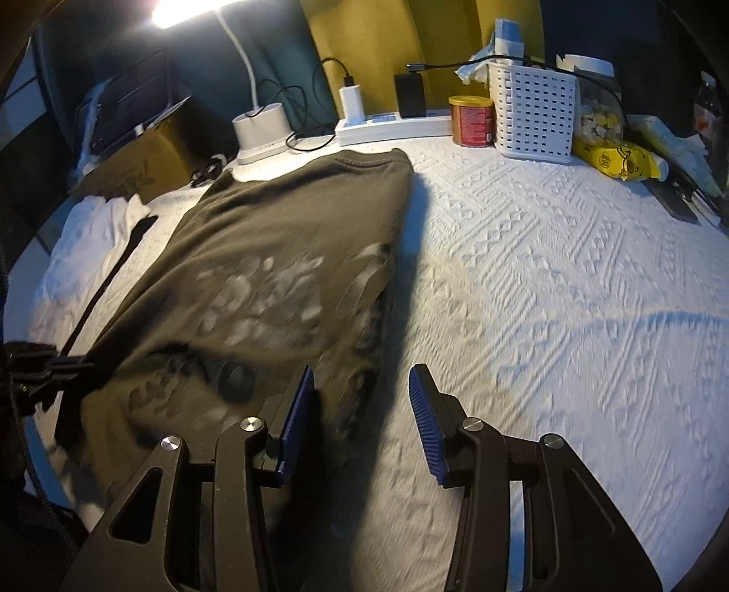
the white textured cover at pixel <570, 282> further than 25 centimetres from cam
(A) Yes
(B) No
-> B
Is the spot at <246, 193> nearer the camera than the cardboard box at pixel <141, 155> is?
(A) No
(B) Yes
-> B
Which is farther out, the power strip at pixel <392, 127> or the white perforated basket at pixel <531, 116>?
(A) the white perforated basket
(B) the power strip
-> B
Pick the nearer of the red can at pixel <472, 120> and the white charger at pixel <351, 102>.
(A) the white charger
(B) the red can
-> B
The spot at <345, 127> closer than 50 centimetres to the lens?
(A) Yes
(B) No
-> A
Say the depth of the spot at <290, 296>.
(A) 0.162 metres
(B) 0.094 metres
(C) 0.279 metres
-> A
